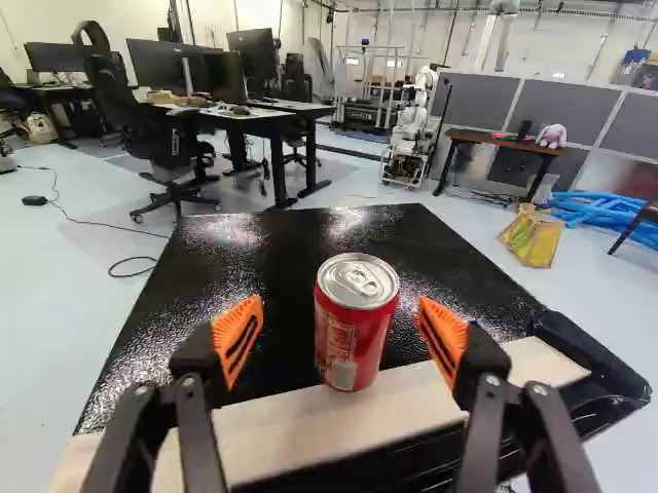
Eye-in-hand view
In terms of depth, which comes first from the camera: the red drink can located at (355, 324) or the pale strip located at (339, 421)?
the red drink can

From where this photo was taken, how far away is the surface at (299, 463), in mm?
162 mm

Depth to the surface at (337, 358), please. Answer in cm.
18 cm

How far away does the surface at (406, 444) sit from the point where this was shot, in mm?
181 mm

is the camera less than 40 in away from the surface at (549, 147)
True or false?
false

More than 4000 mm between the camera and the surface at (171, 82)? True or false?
false

